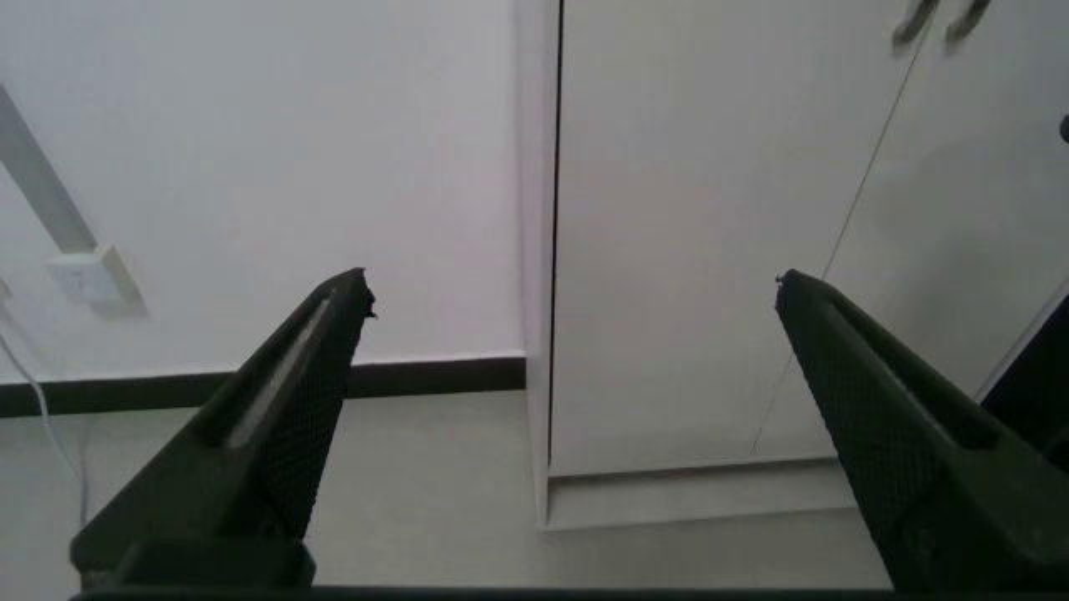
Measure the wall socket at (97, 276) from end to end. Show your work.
True span ≈ 7.5 cm
Edge pixels: (60, 285), (125, 270)
Span in pixels = sqrt((125 - 60)^2 + (285 - 270)^2) = 67 px
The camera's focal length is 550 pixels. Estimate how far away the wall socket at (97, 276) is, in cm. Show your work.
Depth = focal length * true span / span in pixels = 550 * 7.5 / 67 = 61.6 cm
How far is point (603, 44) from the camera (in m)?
0.32
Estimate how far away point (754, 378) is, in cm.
52.9
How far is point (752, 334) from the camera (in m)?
0.49
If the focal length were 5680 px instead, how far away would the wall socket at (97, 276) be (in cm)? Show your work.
Depth = focal length * true span / span in pixels = 5680 * 7.5 / 67 = 635.8 cm
